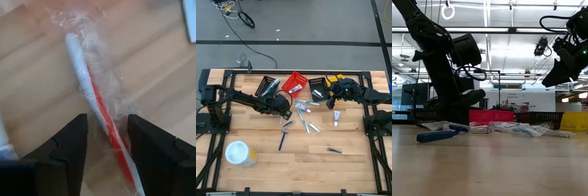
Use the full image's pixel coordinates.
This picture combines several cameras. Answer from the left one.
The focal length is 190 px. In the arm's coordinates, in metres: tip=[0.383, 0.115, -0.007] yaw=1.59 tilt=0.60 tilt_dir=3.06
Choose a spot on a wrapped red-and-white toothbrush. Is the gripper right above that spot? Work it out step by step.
Wrapped red-and-white toothbrush: at (98, 109)
Going straight down, the gripper lands at: (108, 124)
Offset right in the image ~ -0.007 m
Offset up in the image ~ 0.007 m
Image right, in the arm's axes = (cos(yaw), sin(yaw)) = (cos(1.59), sin(1.59)) = (-0.019, 1.000)
Image up, in the arm's axes = (-sin(yaw), cos(yaw)) = (-1.000, -0.019)
Move = offset right * image right + offset up * image up = -0.007 * (-0.019, 1.000) + 0.007 * (-1.000, -0.019) = (-0.007, -0.007) m
Goal = tip + move = (0.383, 0.115) + (-0.007, -0.007) = (0.376, 0.108) m
Distance to move = sqrt((-0.007)**2 + (-0.007)**2) = 0.010 m
Lined up (within 0.02 m)? 0.010 < 0.02, so yes
